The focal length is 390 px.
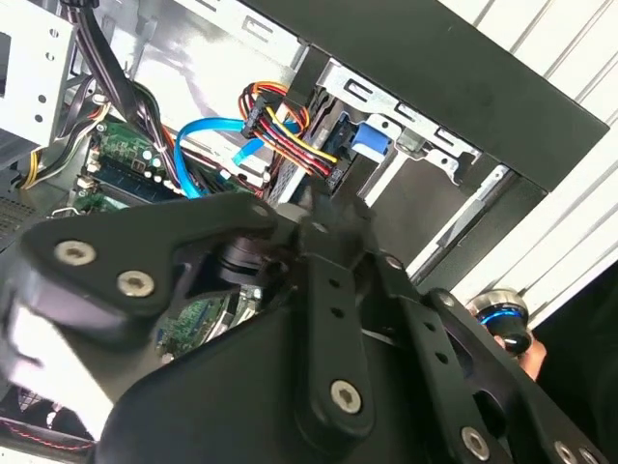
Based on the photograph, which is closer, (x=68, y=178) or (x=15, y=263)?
(x=15, y=263)

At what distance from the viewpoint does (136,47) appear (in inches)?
9.87

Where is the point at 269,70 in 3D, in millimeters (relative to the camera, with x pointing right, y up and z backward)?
(-31, 132, -315)

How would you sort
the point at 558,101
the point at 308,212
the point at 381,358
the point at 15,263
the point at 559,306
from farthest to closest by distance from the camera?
the point at 559,306, the point at 558,101, the point at 308,212, the point at 381,358, the point at 15,263

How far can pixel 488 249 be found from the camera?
19.7cm

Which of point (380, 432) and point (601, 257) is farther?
point (601, 257)

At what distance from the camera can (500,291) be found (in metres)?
0.44

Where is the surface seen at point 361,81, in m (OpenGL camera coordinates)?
(0.023, 0.061, -0.158)

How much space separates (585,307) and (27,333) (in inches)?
24.18

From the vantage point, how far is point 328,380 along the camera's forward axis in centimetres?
6.4

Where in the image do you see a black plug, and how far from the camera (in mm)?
(334, 172), 186 mm

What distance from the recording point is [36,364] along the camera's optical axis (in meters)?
0.07

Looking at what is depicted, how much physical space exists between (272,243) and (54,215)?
0.32m

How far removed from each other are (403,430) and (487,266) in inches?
15.80

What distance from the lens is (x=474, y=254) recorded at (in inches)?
7.82

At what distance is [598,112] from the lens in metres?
0.34

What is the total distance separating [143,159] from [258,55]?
135 mm

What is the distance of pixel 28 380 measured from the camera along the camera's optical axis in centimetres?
7.0
